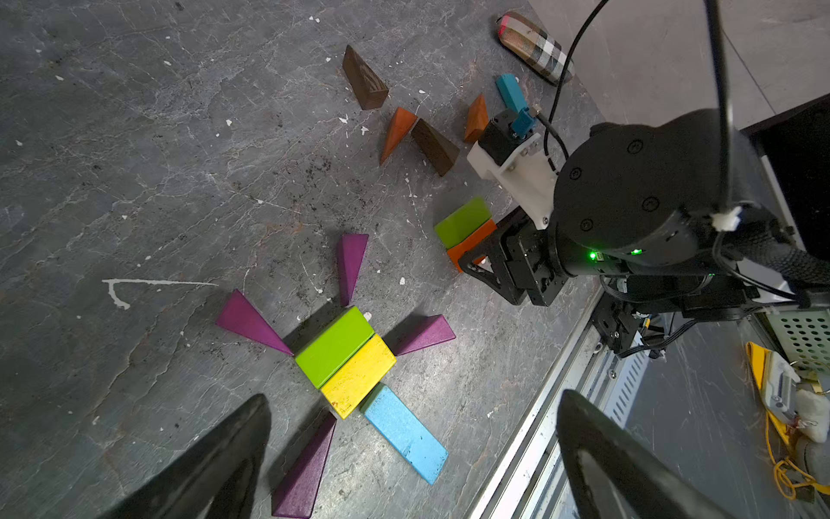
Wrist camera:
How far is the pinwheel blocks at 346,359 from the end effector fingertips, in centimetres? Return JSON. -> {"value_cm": 15.2}
